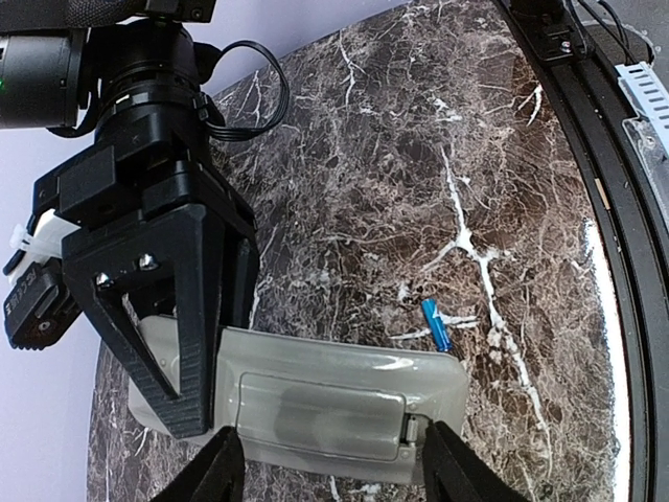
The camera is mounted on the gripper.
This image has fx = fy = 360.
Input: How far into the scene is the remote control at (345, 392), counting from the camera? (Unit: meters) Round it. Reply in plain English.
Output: The remote control at (345, 392) sits 0.11 m from the camera.
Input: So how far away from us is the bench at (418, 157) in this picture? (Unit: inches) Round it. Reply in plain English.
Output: The camera is separated from the bench at (418, 157) by 13 in.
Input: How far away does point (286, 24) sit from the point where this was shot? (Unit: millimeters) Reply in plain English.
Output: From the viewpoint of this photo, point (286, 24) is 568 mm away.
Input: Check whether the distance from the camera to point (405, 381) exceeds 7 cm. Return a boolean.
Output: True
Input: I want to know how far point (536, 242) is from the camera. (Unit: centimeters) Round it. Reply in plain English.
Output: The distance between the lens and point (536, 242) is 24 cm.
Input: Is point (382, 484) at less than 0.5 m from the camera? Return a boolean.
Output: True
